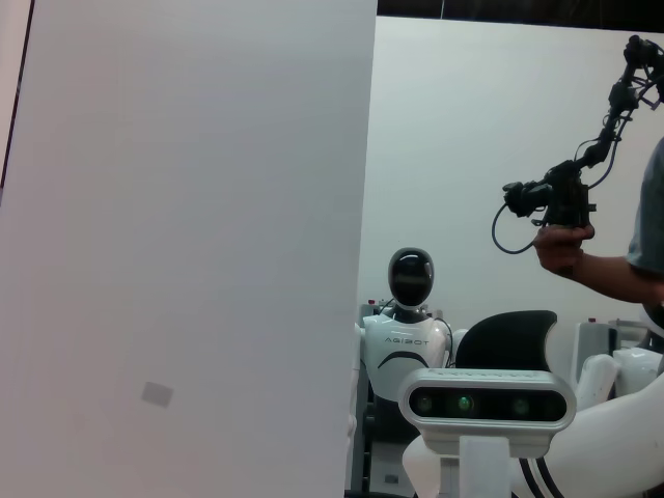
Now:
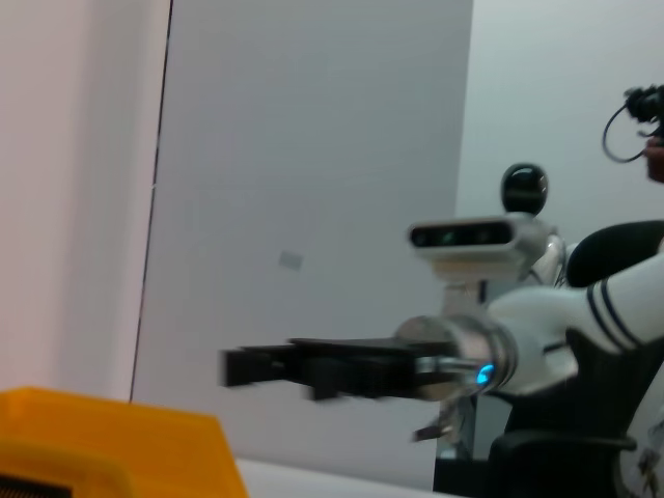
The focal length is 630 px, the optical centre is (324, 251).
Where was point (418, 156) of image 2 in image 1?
[312, 267]
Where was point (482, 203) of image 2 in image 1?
[370, 285]
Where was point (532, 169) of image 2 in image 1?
[418, 255]
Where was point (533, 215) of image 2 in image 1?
[420, 302]
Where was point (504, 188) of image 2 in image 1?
[392, 273]
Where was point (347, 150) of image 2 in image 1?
[228, 260]
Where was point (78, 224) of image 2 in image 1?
out of view
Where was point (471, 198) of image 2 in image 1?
[359, 280]
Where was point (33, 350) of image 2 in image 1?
out of view
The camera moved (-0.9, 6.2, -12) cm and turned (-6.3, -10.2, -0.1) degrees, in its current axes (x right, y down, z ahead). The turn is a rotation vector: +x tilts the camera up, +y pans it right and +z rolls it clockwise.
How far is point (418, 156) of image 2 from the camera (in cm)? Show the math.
In image 1: (312, 267)
Lens distortion: small
Without the rotation = (312, 267) rotated by (6.3, 10.2, 0.1) degrees = (425, 197)
Shift in y = 197 - 156 = 41 px
Pixels from centre = 197 - 251 = -54 px
Depth = (focal length * move down - pixels from centre * move ahead) / shift = (630 * 6.2 - (-54) * (-12)) / 41 = (3906 - 648) / 41 = 3258 / 41 = 79.5 cm
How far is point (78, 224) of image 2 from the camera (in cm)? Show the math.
In image 1: out of view, so can't triangulate
Estimated depth ~ 70.9 cm
